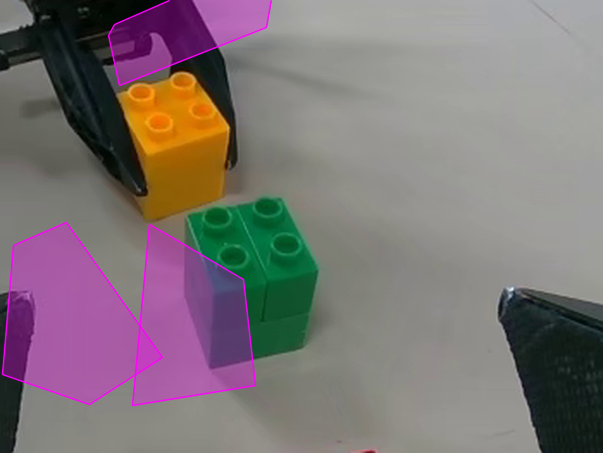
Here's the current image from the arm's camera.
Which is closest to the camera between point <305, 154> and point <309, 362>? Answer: point <309, 362>
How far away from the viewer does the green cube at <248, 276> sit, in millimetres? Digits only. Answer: 182
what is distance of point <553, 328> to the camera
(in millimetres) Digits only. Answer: 93
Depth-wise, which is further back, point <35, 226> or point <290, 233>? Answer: point <35, 226>
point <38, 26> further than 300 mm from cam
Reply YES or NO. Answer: NO
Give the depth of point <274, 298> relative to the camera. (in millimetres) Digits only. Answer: 188
